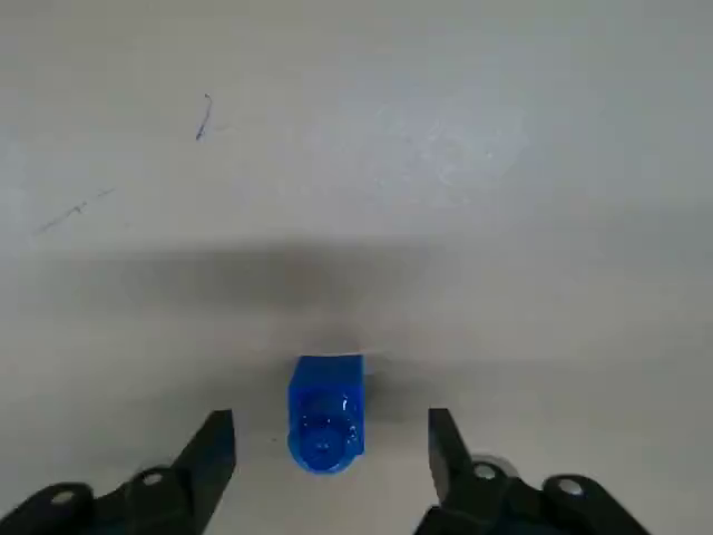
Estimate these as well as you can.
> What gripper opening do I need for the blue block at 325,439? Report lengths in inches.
1.1
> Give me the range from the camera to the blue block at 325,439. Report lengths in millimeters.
152
